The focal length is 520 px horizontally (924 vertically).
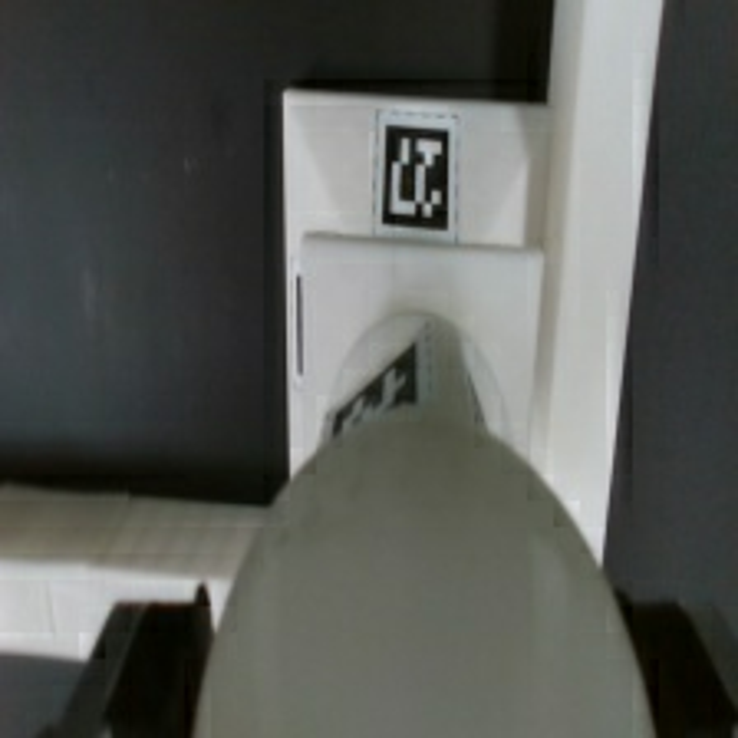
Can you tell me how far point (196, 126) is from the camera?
18.2 cm

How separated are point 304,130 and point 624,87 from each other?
0.10m

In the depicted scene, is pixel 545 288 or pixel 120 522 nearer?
pixel 545 288

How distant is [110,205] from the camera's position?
188 mm

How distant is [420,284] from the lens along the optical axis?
12.4 cm

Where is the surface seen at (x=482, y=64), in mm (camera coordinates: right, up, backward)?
(36, 56, -174)

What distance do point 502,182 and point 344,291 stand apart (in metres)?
0.07

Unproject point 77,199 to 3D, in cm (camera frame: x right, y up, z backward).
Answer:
(-10.7, 3.3, -18.8)

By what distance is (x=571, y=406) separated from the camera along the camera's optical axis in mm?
163

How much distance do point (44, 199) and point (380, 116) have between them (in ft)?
0.41

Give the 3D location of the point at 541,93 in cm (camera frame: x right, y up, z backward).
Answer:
(5.6, 5.1, -17.5)

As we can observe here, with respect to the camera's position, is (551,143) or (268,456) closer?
(551,143)

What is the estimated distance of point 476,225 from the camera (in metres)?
0.17

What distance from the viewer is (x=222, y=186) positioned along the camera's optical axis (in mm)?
185

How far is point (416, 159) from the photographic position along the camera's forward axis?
167 mm

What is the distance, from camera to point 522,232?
0.17 metres

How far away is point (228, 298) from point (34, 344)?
7.7 cm

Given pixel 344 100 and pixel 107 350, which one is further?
pixel 107 350

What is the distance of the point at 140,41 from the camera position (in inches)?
7.00

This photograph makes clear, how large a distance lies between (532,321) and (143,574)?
0.443 feet

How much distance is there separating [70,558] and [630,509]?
204 mm
